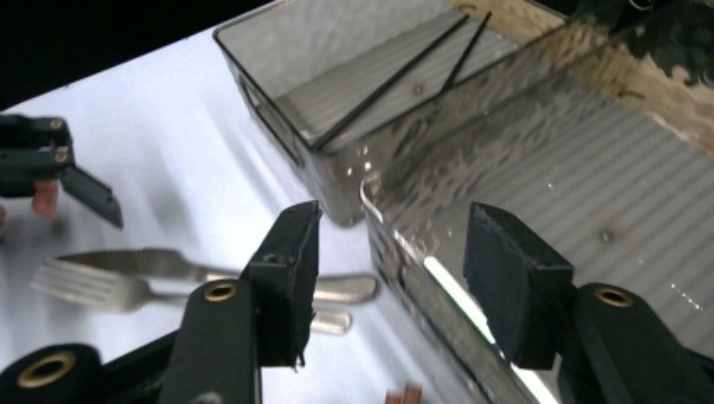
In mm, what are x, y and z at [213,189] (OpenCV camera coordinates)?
(-109, -10, 278)

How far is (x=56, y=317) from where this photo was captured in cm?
23.3

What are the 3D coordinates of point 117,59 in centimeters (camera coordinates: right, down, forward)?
(-28.6, -17.0, 43.4)

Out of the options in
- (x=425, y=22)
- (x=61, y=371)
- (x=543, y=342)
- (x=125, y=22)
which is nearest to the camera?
(x=61, y=371)

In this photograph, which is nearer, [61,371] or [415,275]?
[61,371]

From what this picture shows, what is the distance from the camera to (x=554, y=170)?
0.839 feet

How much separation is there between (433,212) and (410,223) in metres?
0.021

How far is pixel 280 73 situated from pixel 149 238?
6.62 inches

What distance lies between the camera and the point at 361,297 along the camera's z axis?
0.707 ft

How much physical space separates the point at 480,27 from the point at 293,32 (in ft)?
0.591

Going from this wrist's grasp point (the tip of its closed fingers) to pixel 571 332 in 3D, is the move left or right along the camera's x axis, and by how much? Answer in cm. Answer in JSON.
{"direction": "right", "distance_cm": 3.0}

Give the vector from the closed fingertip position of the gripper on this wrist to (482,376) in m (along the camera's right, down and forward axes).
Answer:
(0.043, 0.066, 0.039)

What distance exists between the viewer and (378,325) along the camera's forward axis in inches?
8.26

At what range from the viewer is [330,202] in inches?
8.89

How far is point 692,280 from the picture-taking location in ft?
0.674

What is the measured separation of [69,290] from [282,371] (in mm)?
156

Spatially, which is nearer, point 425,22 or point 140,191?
point 140,191

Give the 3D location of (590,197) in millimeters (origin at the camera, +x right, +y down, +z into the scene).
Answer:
(155, -3, 241)

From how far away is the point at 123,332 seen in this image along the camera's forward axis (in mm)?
223

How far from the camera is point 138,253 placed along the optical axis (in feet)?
0.821

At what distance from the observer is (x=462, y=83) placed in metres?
0.204

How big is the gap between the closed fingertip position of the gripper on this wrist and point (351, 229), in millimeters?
136

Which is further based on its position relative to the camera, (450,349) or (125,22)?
(125,22)

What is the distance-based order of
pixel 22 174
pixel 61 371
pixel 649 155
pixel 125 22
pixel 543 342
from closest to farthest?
1. pixel 61 371
2. pixel 543 342
3. pixel 22 174
4. pixel 649 155
5. pixel 125 22

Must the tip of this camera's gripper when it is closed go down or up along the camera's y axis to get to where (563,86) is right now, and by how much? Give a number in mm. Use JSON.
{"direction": "up", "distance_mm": 76}

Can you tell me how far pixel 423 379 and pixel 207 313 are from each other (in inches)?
6.37

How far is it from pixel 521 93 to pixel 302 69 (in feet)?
0.637
